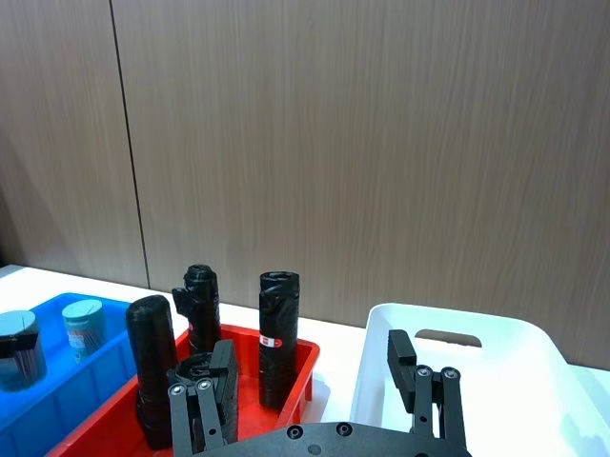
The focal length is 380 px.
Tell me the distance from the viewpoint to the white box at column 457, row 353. The camera is 0.46 m from the white box at column 457, row 353.
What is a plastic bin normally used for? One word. Storage
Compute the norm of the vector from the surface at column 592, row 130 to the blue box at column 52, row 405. ~0.68 m
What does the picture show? A robot gripper is in front of blue, red and white bins on a white table, with black rolls in the red bin and cylindrical containers in the blue one.
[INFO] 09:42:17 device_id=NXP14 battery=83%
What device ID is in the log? The device ID in the log is NXP14.
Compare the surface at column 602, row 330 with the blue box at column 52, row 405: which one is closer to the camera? That's the blue box at column 52, row 405.
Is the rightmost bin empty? Yes, it looks empty.
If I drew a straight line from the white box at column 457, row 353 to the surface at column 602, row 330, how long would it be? That's roughly 0.23 m.
